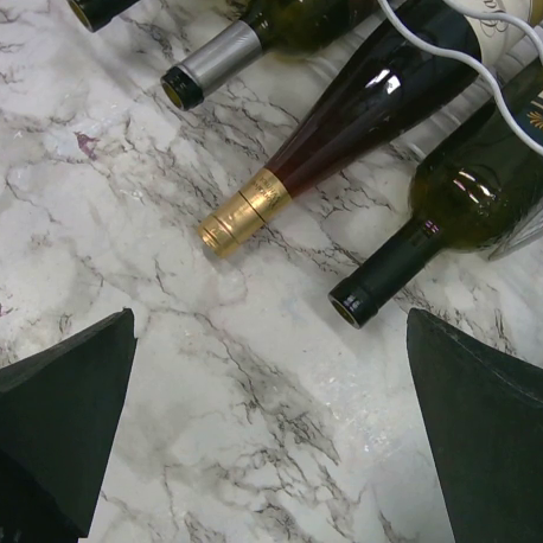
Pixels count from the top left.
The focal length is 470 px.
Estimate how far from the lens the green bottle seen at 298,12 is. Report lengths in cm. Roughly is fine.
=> 31 centimeters
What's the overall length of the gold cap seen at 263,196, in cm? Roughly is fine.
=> 6 centimeters
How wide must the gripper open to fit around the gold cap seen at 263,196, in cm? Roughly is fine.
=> 3 centimeters
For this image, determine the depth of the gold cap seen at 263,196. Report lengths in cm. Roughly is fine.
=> 30 centimeters
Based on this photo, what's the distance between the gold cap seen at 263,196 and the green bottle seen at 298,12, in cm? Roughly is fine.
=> 13 centimeters
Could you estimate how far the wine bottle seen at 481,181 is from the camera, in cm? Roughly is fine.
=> 28 centimeters
